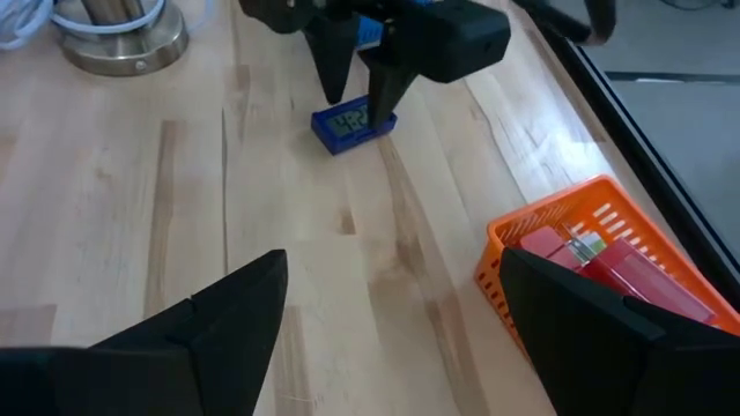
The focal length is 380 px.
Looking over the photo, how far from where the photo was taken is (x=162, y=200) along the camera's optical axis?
0.26 metres

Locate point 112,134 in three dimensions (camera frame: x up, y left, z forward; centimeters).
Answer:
(5.3, 18.8, 27.2)

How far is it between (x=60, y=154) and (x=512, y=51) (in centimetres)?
43.0

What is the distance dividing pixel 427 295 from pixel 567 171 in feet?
0.61

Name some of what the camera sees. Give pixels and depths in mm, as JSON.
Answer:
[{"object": "clock", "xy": [353, 120], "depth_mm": 303}]

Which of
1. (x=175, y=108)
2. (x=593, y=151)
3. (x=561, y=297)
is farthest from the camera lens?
(x=593, y=151)

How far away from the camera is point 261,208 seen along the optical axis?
265mm

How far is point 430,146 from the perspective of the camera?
0.32 meters

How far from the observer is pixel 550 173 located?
1.088 ft

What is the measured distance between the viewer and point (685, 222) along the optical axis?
1.031 ft

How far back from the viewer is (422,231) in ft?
0.92

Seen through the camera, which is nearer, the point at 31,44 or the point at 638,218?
the point at 638,218

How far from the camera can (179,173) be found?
267 mm

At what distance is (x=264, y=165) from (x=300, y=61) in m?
0.12

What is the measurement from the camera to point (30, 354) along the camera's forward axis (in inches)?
1.40

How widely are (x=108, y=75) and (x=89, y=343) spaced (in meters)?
0.21

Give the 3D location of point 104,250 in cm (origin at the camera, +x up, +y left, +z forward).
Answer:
(-2.7, 16.5, 23.1)

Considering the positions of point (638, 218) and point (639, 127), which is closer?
point (638, 218)
